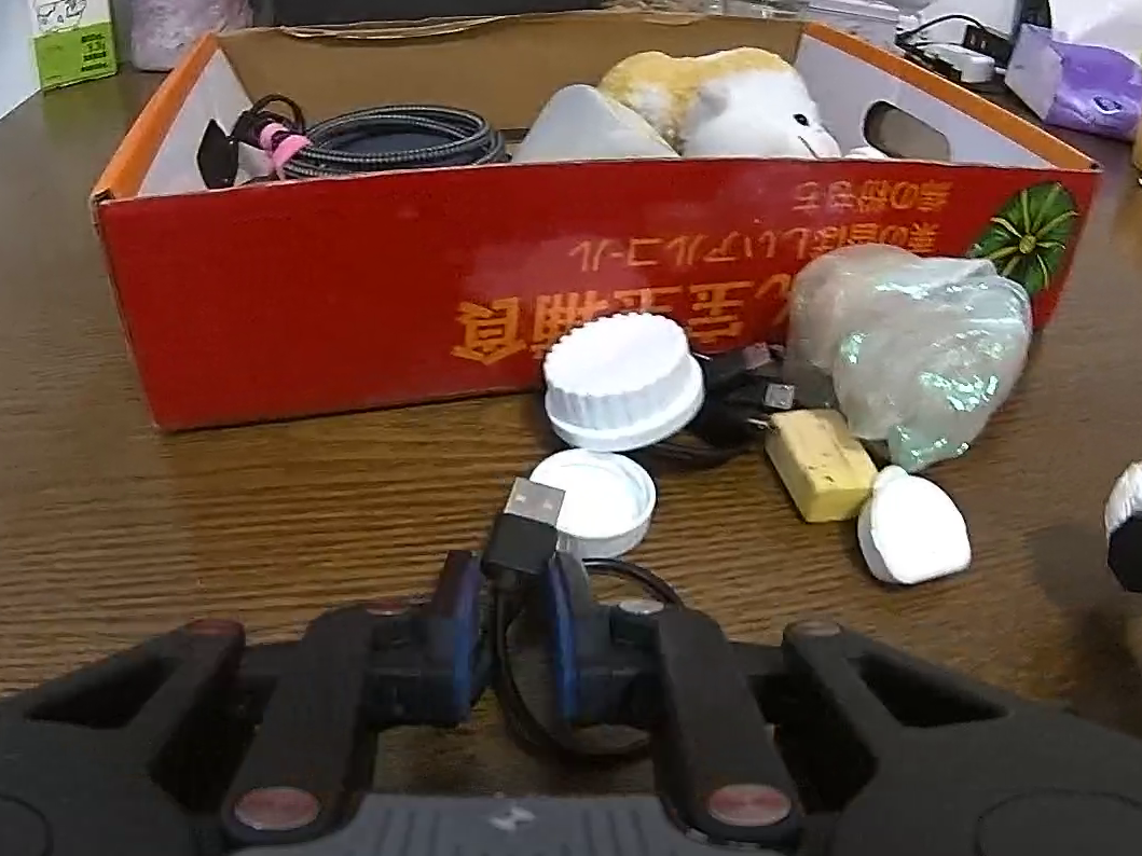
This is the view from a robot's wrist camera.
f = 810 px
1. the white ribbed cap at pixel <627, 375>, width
Roughly 4.0 cm.
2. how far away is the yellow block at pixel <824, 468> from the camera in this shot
19.5 cm.
